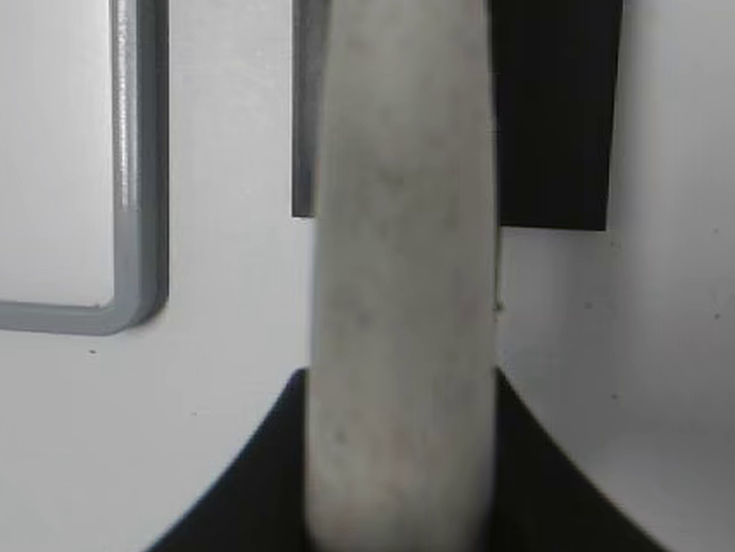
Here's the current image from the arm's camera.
Q: Is the distance from the camera to the point at (7, 530) smaller than the distance from the camera to the knife near (404, 314)?
A: No.
Q: is the point at (118, 26) behind the point at (21, 499) depth-wise
A: No.
Q: quick q: the point at (45, 242) farther from cam than the point at (404, 516)?
A: Yes.
